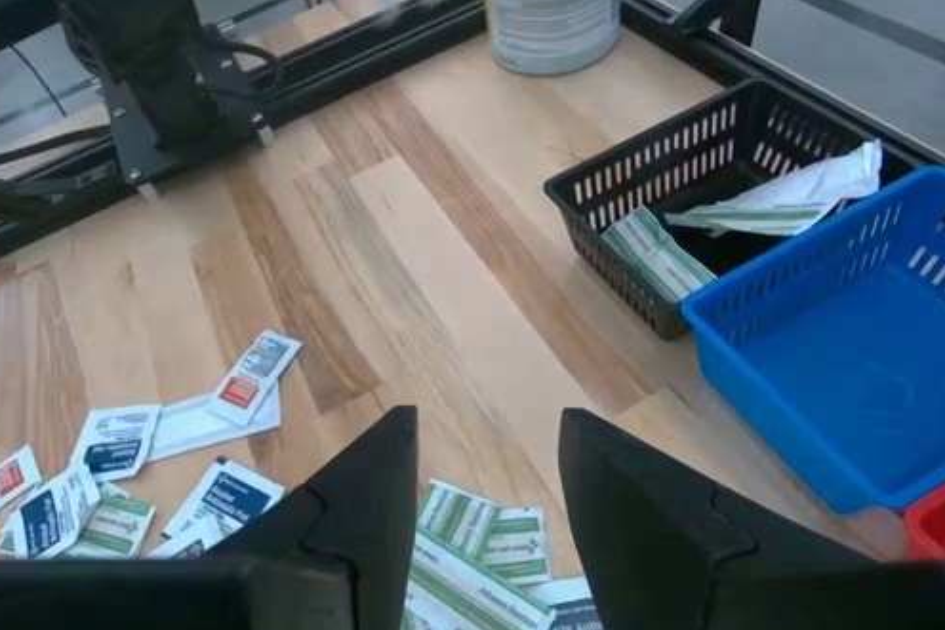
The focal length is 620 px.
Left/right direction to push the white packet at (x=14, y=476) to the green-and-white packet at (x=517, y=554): right.
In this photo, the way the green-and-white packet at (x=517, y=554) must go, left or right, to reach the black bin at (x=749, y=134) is right.
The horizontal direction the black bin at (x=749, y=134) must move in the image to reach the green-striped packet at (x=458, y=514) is left.
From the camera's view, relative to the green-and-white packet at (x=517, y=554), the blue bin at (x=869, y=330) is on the right.
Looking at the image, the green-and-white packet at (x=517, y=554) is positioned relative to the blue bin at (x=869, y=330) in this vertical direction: down.
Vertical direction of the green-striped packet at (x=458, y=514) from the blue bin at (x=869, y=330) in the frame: down
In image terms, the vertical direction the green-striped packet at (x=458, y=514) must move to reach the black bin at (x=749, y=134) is up.
